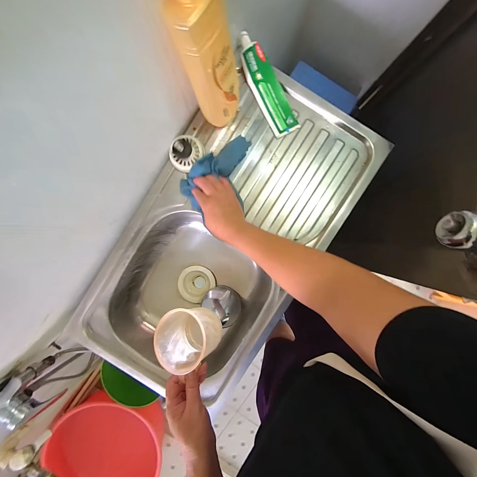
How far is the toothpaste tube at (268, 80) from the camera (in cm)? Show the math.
Edges: (240, 33), (290, 132)
Actual span ≈ 23.1 cm
Span in the image = √((290 − 240)² + (132 − 33)²) = 111 px
Focal length ≈ 200 px
Distance = focal length × actual span / span in the image = 200 × 23.1 / 111 = 41.6 cm
